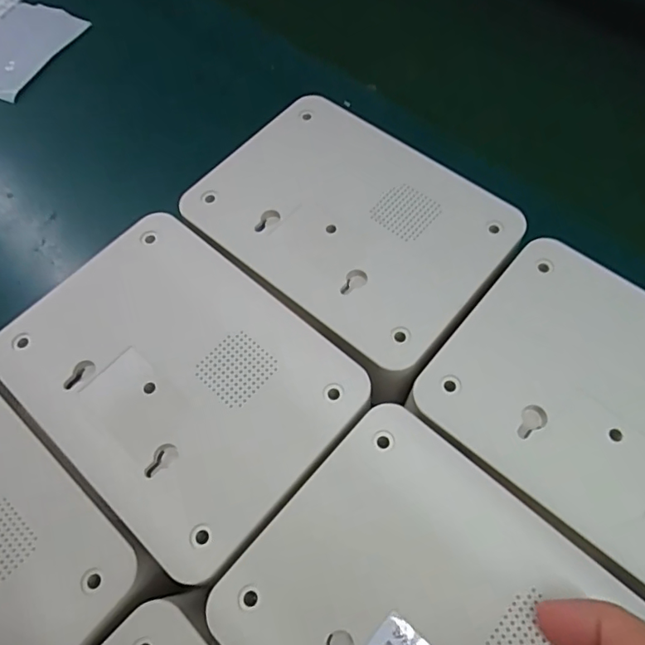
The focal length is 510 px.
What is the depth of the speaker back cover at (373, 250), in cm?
24.0
